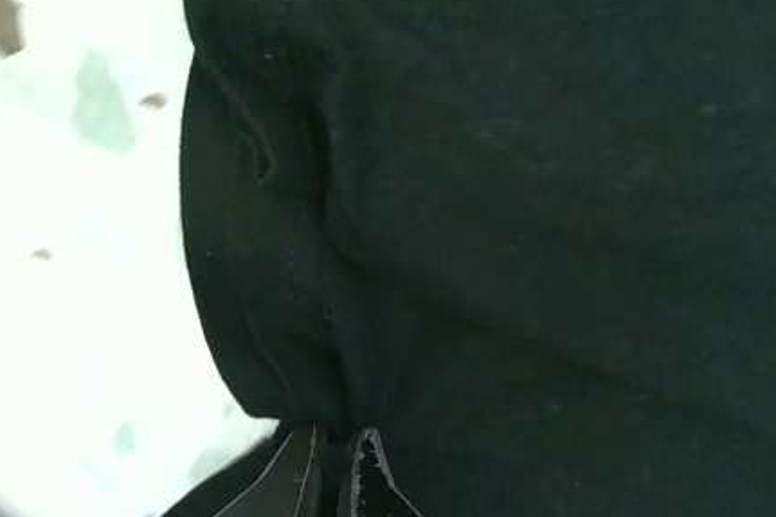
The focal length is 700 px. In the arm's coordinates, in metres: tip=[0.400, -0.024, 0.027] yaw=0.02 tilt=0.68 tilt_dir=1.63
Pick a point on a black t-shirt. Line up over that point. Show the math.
Black t-shirt: pixel (600, 157)
Spot straight below the gripper: (341, 424)
Offset right in the picture ≈ 0.054 m
Offset up in the picture ≈ 0.060 m
Picture right, in the arm's axes = (cos(yaw), sin(yaw)) = (cos(0.02), sin(0.02)) = (1.000, 0.020)
Picture up, in the arm's axes = (-sin(yaw), cos(yaw)) = (-0.020, 1.000)
Move = offset right × picture right + offset up × picture up = 0.054 × (1.000, 0.020) + 0.060 × (-0.020, 1.000) = (0.053, 0.061) m
New position = tip + move = (0.400, -0.024) + (0.053, 0.061) = (0.453, 0.037) m
Length of the move = √(0.053² + 0.061²) = 0.081 m
Lined up before the move (within 0.02 m)? 0.081 ≥ 0.02, so no
